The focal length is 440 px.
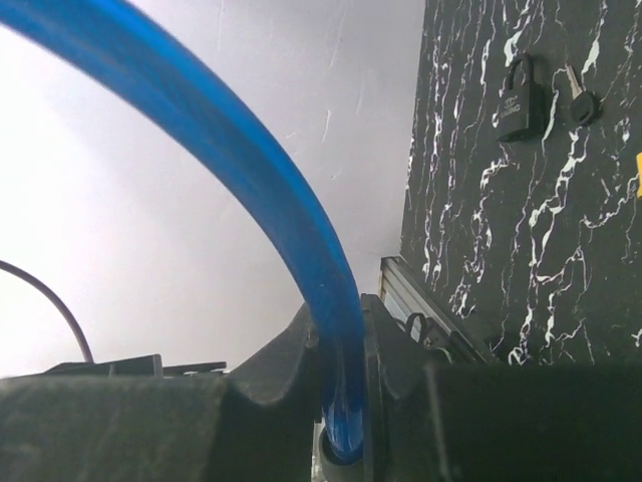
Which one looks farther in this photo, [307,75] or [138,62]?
[307,75]

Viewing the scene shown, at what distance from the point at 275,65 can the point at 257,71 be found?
32 mm

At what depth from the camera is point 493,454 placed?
0.029m

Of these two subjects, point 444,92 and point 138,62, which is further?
point 444,92

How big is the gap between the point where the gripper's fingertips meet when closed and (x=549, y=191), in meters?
0.368

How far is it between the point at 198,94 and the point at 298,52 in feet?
2.386

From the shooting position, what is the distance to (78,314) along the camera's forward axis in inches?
32.31

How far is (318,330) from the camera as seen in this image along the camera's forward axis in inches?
4.08

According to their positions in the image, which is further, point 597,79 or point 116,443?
point 597,79

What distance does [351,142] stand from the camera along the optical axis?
0.807 m

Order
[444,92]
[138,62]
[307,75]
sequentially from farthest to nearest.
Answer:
[307,75], [444,92], [138,62]

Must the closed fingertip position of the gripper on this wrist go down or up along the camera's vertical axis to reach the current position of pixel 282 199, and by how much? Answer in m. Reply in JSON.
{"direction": "up", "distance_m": 0.027}

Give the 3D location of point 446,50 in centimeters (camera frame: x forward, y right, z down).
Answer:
(62.7, 18.5, -27.9)

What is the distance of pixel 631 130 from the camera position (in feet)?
1.090

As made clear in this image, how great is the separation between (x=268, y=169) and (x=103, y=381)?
0.160 ft

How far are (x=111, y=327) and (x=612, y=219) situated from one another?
0.826 meters

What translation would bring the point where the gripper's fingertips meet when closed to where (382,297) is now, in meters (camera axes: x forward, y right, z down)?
(0.790, 0.133, 0.104)

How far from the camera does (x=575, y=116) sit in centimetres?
38.3

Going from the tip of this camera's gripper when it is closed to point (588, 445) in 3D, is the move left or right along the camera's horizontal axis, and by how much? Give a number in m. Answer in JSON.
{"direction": "right", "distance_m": 0.016}

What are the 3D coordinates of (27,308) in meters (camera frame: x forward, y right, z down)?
(0.800, -0.518, 0.120)

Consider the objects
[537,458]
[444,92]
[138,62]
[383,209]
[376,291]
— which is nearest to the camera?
[537,458]

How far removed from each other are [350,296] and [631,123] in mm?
356

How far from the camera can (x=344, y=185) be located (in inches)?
32.81

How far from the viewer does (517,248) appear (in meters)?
0.481

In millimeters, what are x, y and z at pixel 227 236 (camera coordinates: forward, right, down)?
(824, -173, -8)

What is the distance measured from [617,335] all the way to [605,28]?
0.862 feet

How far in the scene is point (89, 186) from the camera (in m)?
0.747
